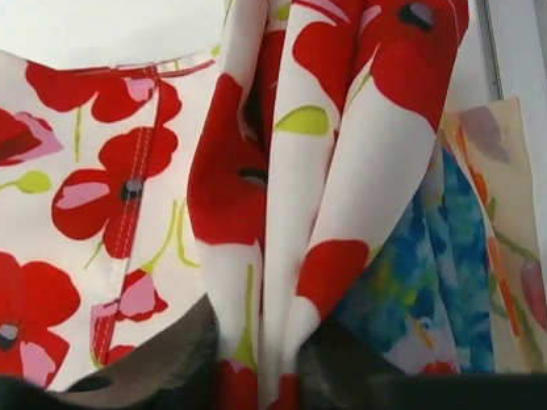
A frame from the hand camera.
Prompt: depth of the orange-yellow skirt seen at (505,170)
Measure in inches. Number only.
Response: 7.7

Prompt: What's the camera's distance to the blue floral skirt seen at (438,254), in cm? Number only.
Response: 15.9

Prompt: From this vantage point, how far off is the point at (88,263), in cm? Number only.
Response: 19.4

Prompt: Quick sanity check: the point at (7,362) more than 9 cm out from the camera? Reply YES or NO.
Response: YES

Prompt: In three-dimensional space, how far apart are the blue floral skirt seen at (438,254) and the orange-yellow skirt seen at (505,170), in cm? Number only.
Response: 5.9

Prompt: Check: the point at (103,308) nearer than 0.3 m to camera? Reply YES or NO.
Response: YES

